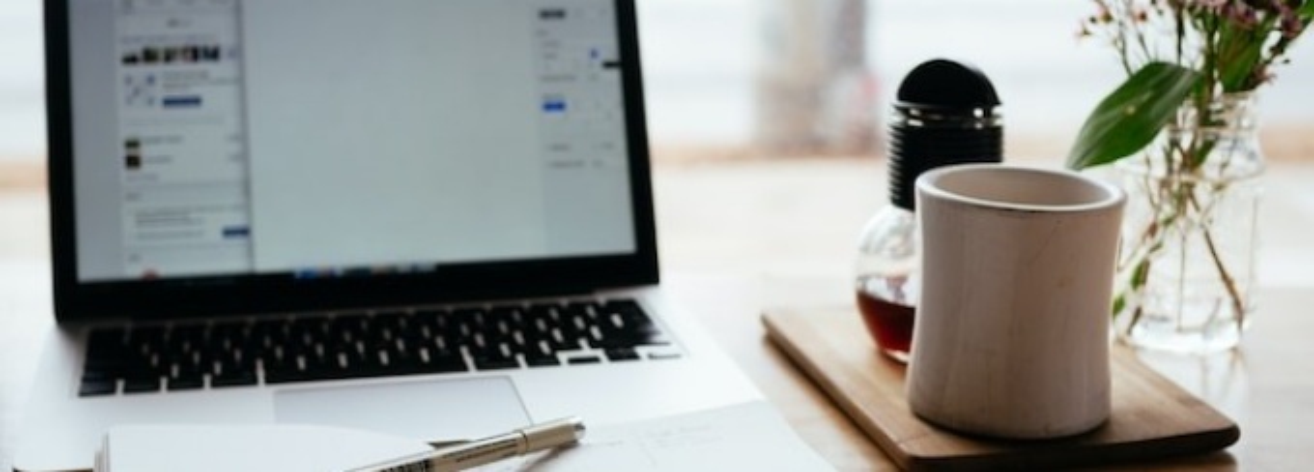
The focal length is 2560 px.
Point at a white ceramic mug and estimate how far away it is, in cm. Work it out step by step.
Position in the image: (1013, 300)
Edges: (1007, 436), (1019, 167)
Apparent size = sqrt((1019 - 1007)^2 + (436 - 167)^2) = 269 px
Physical size ≈ 11.0 cm
Distance from the camera = focal length * physical size / apparent size = 2560 * 11.0 / 269 = 104.7 cm
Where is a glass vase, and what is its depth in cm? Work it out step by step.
Position in the image: (1191, 231)
Edges: (1170, 349), (1218, 97)
Apparent size = sqrt((1218 - 1170)^2 + (349 - 97)^2) = 257 px
Physical size ≈ 11.8 cm
Distance from the camera = focal length * physical size / apparent size = 2560 * 11.8 / 257 = 117.5 cm
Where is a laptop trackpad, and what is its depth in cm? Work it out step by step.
Position in the image: (410, 409)
Edges: (275, 407), (524, 409)
Apparent size = sqrt((524 - 275)^2 + (409 - 407)^2) = 249 px
Physical size ≈ 10.7 cm
Distance from the camera = focal length * physical size / apparent size = 2560 * 10.7 / 249 = 110.0 cm
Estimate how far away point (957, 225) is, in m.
1.032
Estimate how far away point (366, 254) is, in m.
1.237
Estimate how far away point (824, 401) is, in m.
1.135
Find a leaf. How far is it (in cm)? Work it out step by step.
Position in the image: (1131, 115)
Edges: (1069, 167), (1187, 68)
Apparent size = sqrt((1187 - 1069)^2 + (167 - 68)^2) = 154 px
Physical size ≈ 6.8 cm
Distance from the camera = focal length * physical size / apparent size = 2560 * 6.8 / 154 = 113.0 cm
